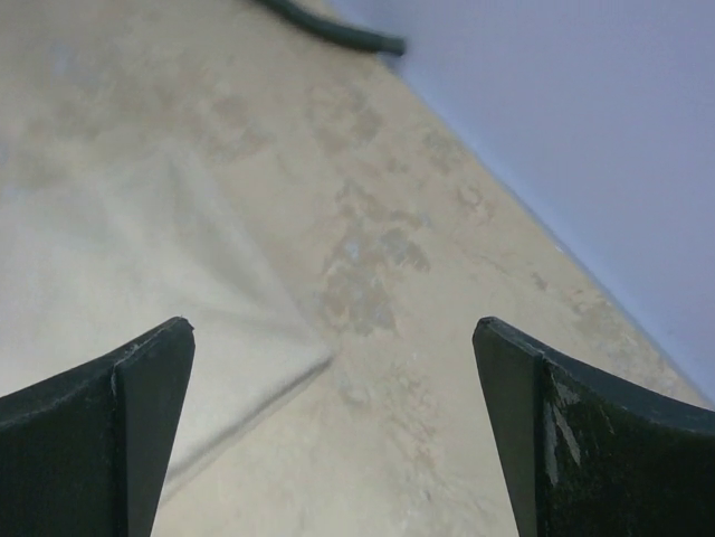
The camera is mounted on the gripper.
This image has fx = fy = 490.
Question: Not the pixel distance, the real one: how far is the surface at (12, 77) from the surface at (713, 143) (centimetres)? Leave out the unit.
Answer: 66.2

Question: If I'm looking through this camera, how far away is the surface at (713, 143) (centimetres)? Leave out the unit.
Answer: 48.1

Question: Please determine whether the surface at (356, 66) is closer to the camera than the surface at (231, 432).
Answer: No

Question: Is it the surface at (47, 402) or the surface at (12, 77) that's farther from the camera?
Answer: surface at (12, 77)

